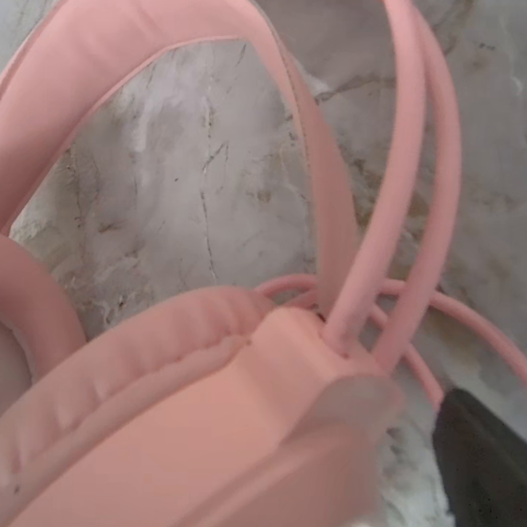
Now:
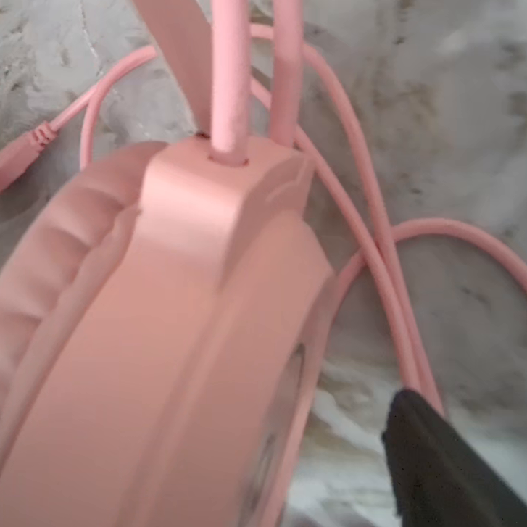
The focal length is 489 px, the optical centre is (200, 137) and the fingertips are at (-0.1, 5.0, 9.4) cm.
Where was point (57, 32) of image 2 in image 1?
[179, 266]
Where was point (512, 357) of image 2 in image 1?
out of view
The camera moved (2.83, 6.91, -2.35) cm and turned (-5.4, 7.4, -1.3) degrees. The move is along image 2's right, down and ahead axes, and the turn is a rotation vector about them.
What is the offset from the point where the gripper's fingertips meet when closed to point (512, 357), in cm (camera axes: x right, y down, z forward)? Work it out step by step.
In image 1: out of view, so can't triangulate
Depth ≈ 11.9 cm
Right of the camera ≈ 7.6 cm
Down from the camera ≈ 5.0 cm
Offset = (right, down, depth) - fingertips = (7.6, 5.0, 11.9) - (-0.1, 5.0, 9.4) = (7.7, 0.0, 2.5) cm
Is that point where the fingertips would close? no
